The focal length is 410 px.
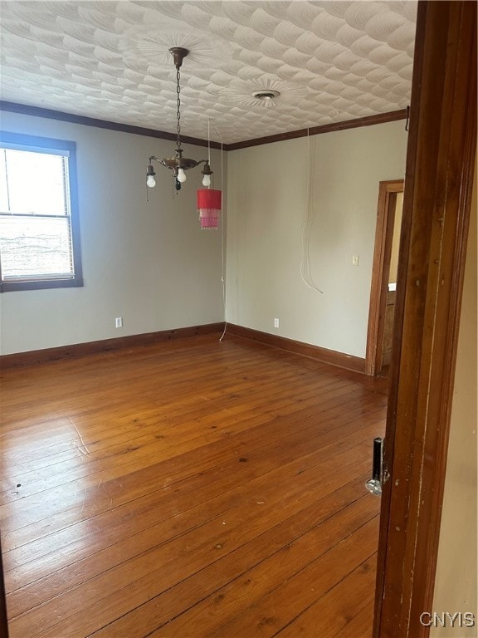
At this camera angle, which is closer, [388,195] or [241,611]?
[241,611]

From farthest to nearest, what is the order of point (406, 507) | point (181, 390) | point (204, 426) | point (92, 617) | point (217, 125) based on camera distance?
point (217, 125), point (181, 390), point (204, 426), point (92, 617), point (406, 507)

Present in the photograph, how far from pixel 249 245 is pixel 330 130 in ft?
5.95

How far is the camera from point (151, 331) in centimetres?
554

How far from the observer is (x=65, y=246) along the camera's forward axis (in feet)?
15.5

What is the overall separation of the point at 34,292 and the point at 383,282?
3.76 metres

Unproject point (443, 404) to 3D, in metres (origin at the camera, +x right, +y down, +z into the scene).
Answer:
(0.41, 0.17, 0.83)

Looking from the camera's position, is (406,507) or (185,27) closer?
(406,507)

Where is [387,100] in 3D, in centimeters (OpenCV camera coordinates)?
(134, -195, 372)

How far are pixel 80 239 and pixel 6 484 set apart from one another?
9.82 feet

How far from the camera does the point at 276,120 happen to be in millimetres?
4449

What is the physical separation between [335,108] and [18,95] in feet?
9.78

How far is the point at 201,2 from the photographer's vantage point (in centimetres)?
220

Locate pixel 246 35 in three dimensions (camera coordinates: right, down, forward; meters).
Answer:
(0.04, -1.74, 2.55)

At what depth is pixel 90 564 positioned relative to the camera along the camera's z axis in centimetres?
189

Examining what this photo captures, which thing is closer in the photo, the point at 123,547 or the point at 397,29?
the point at 123,547

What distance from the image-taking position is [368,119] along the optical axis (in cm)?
421

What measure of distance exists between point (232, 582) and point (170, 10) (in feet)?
9.54

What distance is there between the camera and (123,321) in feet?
17.3

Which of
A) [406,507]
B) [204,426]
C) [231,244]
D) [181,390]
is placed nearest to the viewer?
[406,507]

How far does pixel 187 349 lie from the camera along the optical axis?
543cm

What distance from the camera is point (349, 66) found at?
2.99 metres

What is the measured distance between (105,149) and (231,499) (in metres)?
4.13
